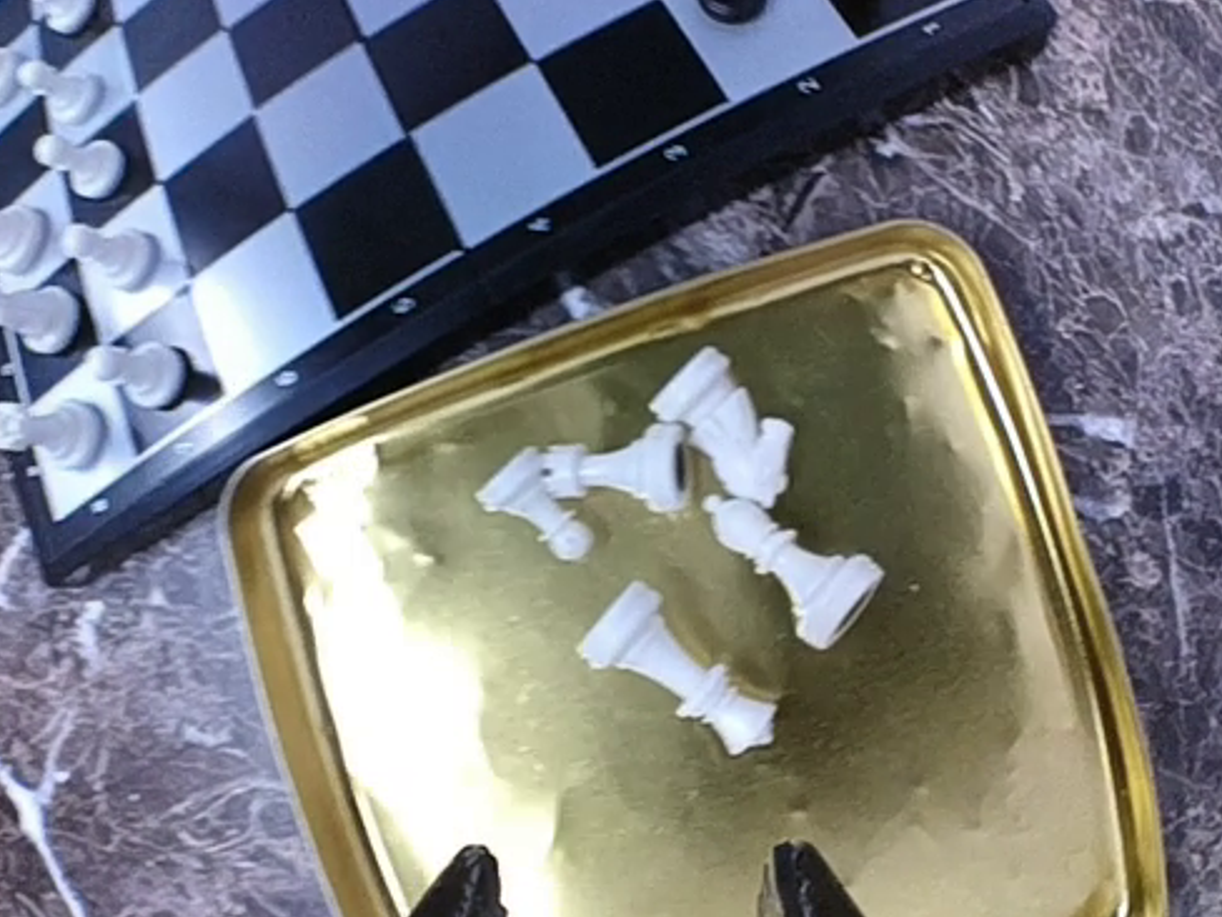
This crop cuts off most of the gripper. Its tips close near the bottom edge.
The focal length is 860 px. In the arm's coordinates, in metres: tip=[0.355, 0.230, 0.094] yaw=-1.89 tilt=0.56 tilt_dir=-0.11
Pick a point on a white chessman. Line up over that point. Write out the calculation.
White chessman: at (629, 640)
Where the gripper would land: (685, 735)
Offset right in the picture ≈ -0.010 m
Offset up in the picture ≈ 0.022 m
Picture right, in the arm's axes = (cos(yaw), sin(yaw)) = (cos(-1.89), sin(-1.89)) = (-0.314, -0.949)
Picture up, in the arm's axes = (-sin(yaw), cos(yaw)) = (0.949, -0.314)
Move = offset right × picture right + offset up × picture up = -0.010 × (-0.314, -0.949) + 0.022 × (0.949, -0.314) = (0.024, 0.003) m
Goal = tip + move = (0.355, 0.230) + (0.024, 0.003) = (0.379, 0.233) m
Length of the move = √(0.024² + 0.003²) = 0.024 m
Lined up before moving (within 0.02 m)? 0.024 ≥ 0.02, so no
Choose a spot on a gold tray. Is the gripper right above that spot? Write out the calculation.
Gold tray: at (957, 757)
Where the gripper would land: (685, 735)
Offset right in the picture ≈ 0.058 m
Offset up in the picture ≈ -0.006 m
Picture right, in the arm's axes = (cos(yaw), sin(yaw)) = (cos(-1.89), sin(-1.89)) = (-0.314, -0.949)
Picture up, in the arm's axes = (-sin(yaw), cos(yaw)) = (0.949, -0.314)
Move = offset right × picture right + offset up × picture up = 0.058 × (-0.314, -0.949) + (-0.006) × (0.949, -0.314) = (-0.024, -0.053) m
Goal = tip + move = (0.355, 0.230) + (-0.024, -0.053) = (0.331, 0.177) m
Length of the move = √((-0.024)² + (-0.053)²) = 0.058 m
Lined up (within 0.02 m)? 0.058 ≥ 0.02, so no
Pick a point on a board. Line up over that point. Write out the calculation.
Board: at (411, 76)
Where the gripper would land: (685, 735)
Offset right in the picture ≈ -0.059 m
Offset up in the picture ≈ 0.146 m
Picture right, in the arm's axes = (cos(yaw), sin(yaw)) = (cos(-1.89), sin(-1.89)) = (-0.314, -0.949)
Picture up, in the arm's axes = (-sin(yaw), cos(yaw)) = (0.949, -0.314)
Move = offset right × picture right + offset up × picture up = -0.059 × (-0.314, -0.949) + 0.146 × (0.949, -0.314) = (0.157, 0.010) m
Goal = tip + move = (0.355, 0.230) + (0.157, 0.010) = (0.512, 0.240) m
Length of the move = √(0.157² + 0.010²) = 0.157 m
Lined up before moving (within 0.02 m)? 0.157 ≥ 0.02, so no
